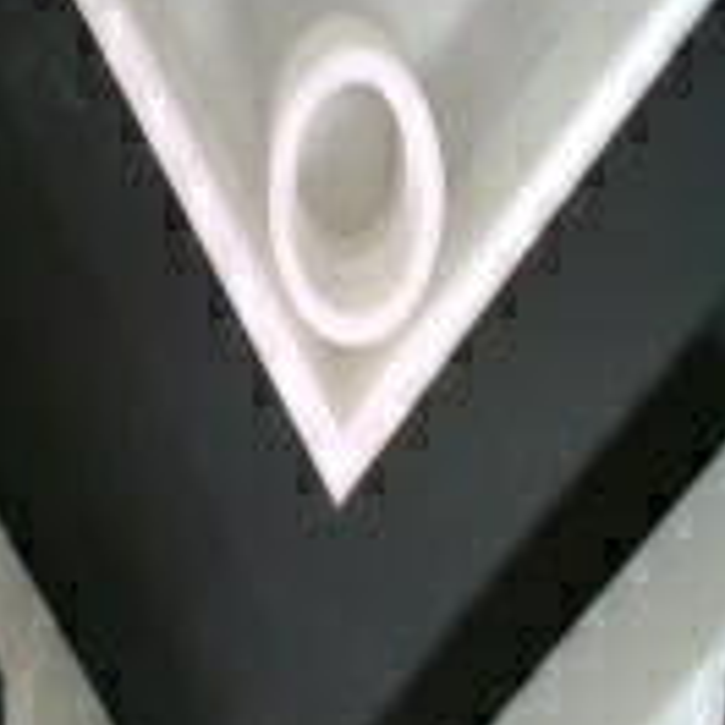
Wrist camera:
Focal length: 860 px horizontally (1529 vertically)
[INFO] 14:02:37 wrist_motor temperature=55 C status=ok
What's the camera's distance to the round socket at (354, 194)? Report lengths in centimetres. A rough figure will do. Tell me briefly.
19 centimeters, roughly.
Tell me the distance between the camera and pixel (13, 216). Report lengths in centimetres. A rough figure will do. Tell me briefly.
It's roughly 18 centimeters from the lens.
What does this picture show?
It shows a close-up of the pointed corner of a white, thin-walled part with a hollow round tube inside it, against a dark surface.
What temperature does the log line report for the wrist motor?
The log line reports a wrist motor temperature of 55 C.
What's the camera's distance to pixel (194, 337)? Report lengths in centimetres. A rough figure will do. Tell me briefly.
Around 19 centimeters.
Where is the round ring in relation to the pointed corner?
The round ring is inside the pointed corner, next to its two walls.
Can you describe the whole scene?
A pale, open part with thin raised walls comes to a point in the middle of the view, and a hollow round tube stands inside the corner. Around it is a dark grey surface with a darker band on the right. Lighter grey areas show in the two lower corners, and the picture is somewhat blurry and blocky.
